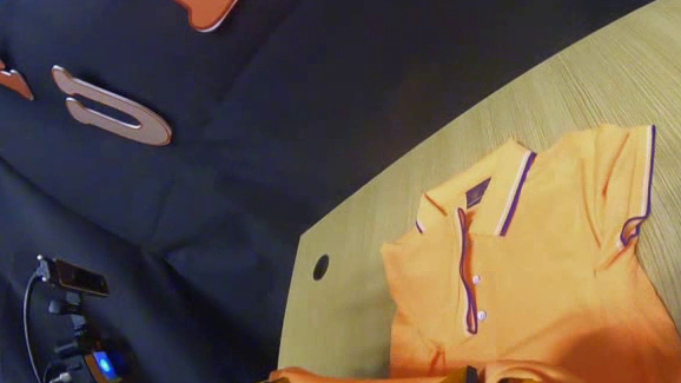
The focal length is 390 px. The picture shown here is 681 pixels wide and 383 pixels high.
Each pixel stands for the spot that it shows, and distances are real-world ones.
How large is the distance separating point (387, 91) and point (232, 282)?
65.9 cm

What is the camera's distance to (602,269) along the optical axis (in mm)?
226

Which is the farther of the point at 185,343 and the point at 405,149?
the point at 185,343

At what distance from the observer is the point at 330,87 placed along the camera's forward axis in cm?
53.1

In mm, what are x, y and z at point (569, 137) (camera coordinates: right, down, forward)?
(224, -67, 325)

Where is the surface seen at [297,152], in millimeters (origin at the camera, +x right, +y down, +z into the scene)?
(-78, -75, 659)

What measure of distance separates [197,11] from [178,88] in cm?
16.0

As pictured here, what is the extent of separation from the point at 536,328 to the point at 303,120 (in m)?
0.472

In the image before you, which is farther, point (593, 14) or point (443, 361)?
point (593, 14)

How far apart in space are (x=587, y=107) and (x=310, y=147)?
17.27 inches

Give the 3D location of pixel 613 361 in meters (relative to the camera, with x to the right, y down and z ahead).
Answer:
(0.171, 0.131, 0.178)

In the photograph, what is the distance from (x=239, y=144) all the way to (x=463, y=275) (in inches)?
18.47

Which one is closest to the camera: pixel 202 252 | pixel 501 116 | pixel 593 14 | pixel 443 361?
pixel 443 361

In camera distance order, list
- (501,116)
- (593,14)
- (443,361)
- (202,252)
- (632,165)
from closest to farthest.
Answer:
1. (632,165)
2. (443,361)
3. (593,14)
4. (501,116)
5. (202,252)

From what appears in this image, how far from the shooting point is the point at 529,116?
428 mm

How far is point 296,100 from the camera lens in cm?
55.8

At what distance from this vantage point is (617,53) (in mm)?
344

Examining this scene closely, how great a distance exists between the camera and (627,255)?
0.214 m

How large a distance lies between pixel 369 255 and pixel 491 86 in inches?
13.13

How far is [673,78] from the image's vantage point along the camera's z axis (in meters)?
0.258

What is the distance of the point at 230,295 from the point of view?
36.79 inches

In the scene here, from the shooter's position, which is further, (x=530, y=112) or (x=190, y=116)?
(x=190, y=116)

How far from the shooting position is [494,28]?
0.413 metres
